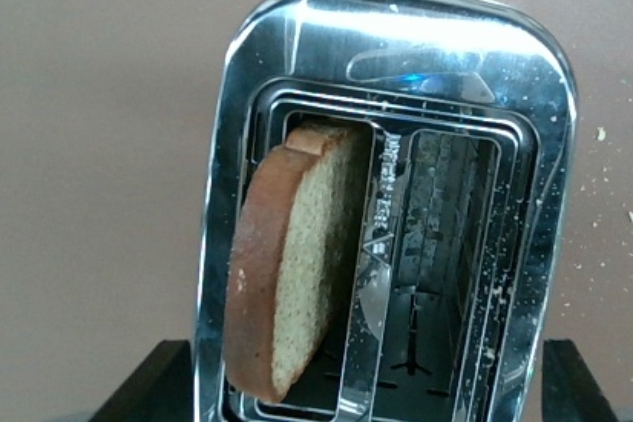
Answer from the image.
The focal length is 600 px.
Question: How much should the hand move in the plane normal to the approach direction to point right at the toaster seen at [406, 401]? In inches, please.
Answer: 0.4 in right, then 3.1 in down

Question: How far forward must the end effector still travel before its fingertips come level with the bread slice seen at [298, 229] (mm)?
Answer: about 57 mm

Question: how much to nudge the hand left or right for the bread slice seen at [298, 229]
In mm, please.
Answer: 30 mm left

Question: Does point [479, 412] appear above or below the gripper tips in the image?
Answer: below

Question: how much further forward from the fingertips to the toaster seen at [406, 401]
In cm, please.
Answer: about 11.3 cm

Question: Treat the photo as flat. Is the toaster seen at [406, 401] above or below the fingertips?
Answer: below

